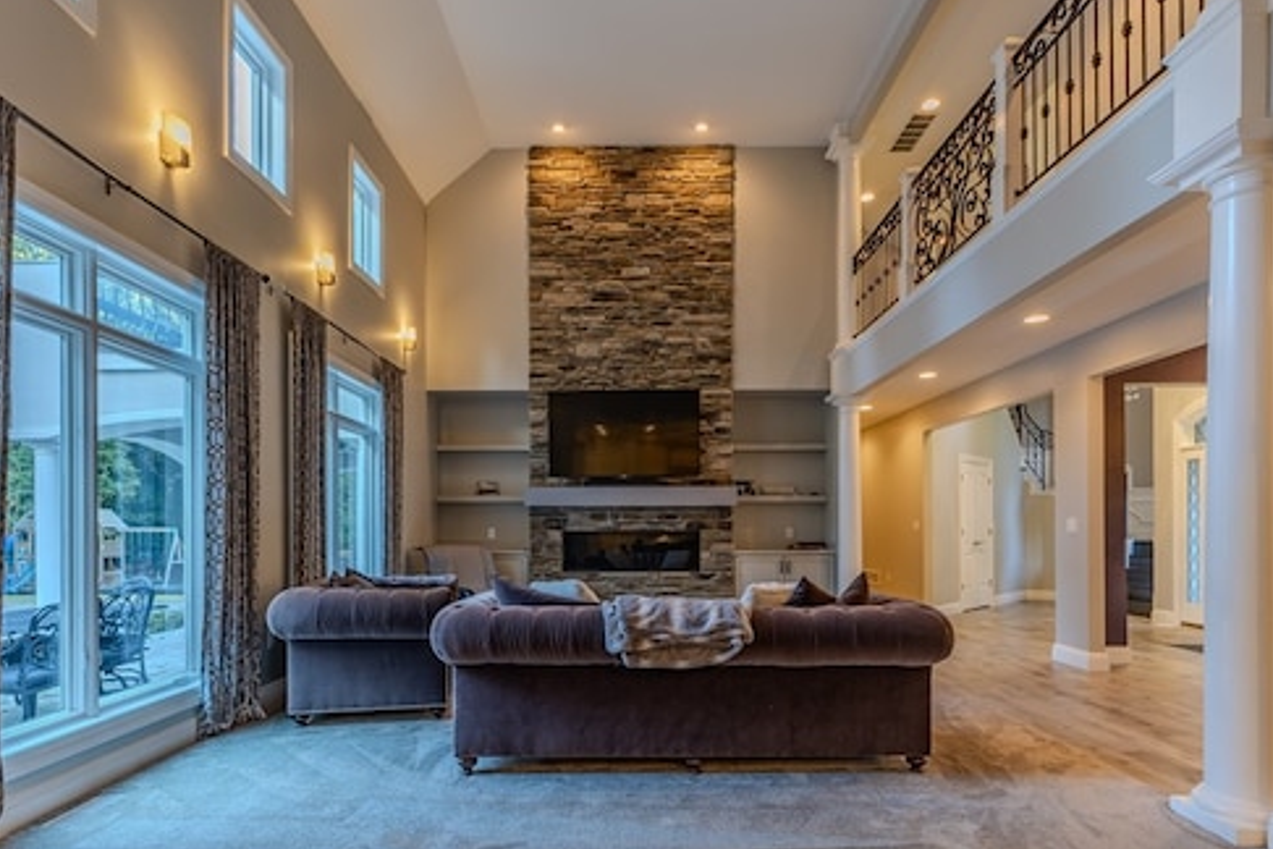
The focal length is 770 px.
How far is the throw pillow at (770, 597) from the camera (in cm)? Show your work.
Edge pixels: (740, 596), (794, 588)
Actual span ≈ 27.2 cm
Apparent span = sqrt((794 - 740)^2 + (596 - 588)^2) = 55 px
Depth = focal length * actual span / apparent span = 770 * 27.2 / 55 = 380.8 cm
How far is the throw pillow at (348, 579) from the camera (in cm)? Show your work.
Edge pixels: (323, 582), (374, 584)
Actual span ≈ 31.7 cm
Apparent span = sqrt((374 - 323)^2 + (584 - 582)^2) = 51 px
Depth = focal length * actual span / apparent span = 770 * 31.7 / 51 = 478.6 cm
